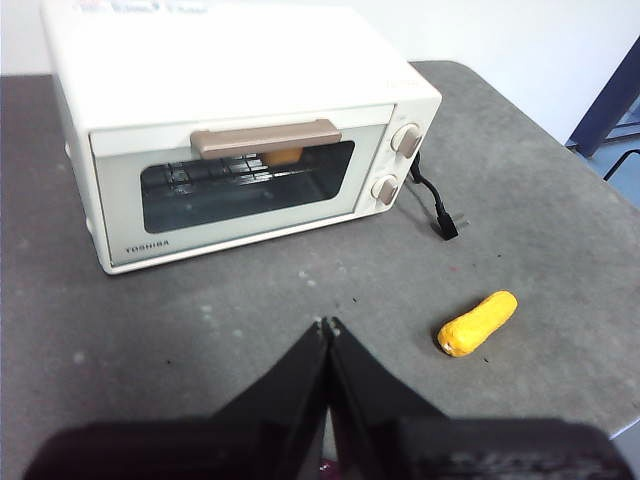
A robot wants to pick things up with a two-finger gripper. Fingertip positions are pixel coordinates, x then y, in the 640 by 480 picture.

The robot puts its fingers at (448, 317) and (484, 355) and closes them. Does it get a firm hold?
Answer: Yes

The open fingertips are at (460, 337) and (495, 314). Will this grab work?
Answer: No

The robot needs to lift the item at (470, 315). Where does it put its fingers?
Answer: [[459, 310], [494, 346]]

